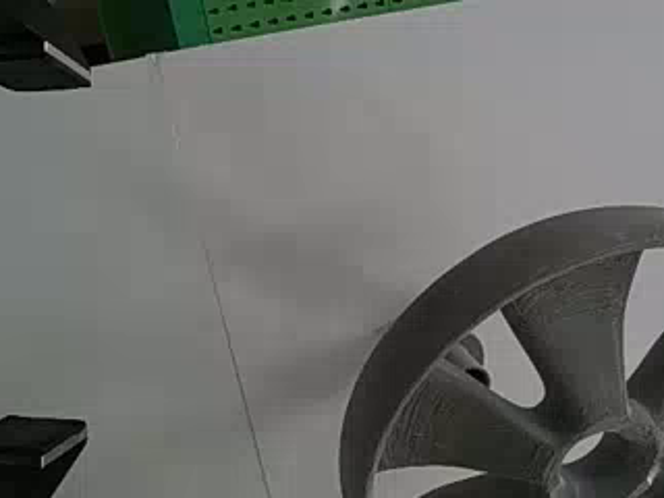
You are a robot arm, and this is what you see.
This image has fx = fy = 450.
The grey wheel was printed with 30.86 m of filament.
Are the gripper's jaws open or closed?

The jaws are open, with a wide gap between them.

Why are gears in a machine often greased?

Grease reduces friction and wear between the gear teeth.

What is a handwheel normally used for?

Turning a machine part by hand

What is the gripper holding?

Nothing

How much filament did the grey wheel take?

30.86 m

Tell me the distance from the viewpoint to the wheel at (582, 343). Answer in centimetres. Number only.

24.0

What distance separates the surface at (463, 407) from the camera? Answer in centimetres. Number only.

24.8

